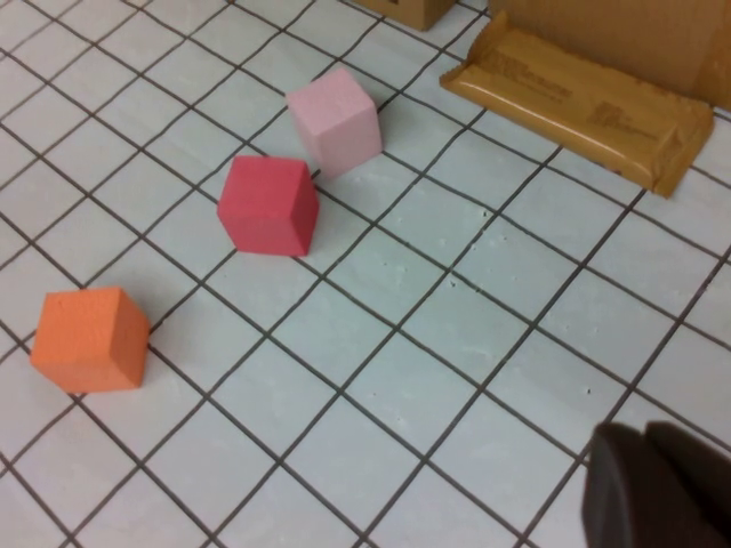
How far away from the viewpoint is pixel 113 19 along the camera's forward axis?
18.17 inches

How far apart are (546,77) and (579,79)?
0.017 metres

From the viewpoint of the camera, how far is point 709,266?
32.1 centimetres

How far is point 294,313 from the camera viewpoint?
332 mm

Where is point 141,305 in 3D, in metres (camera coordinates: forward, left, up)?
(0.344, 0.109, -0.008)

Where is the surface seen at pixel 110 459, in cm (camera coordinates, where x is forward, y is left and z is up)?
(30.5, 11.0, -7.4)

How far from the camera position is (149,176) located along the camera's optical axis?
387mm

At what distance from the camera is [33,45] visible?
457mm

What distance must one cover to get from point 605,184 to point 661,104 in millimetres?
51

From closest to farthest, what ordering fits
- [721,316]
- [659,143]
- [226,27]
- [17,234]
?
[721,316], [659,143], [17,234], [226,27]

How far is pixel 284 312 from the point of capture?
33.3cm

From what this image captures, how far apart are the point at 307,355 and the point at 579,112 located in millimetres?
186

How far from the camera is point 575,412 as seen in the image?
0.293 meters

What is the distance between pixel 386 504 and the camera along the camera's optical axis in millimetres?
282

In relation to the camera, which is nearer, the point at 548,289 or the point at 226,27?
the point at 548,289

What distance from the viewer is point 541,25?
1.295 ft

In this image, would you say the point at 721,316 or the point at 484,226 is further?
the point at 484,226

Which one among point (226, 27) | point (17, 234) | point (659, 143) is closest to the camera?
point (659, 143)

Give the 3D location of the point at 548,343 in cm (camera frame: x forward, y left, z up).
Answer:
(31.0, -8.3, -2.4)

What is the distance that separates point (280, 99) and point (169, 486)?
22.6cm

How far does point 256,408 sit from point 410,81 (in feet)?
0.690

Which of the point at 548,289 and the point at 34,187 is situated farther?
the point at 34,187

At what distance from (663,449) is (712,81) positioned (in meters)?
0.312
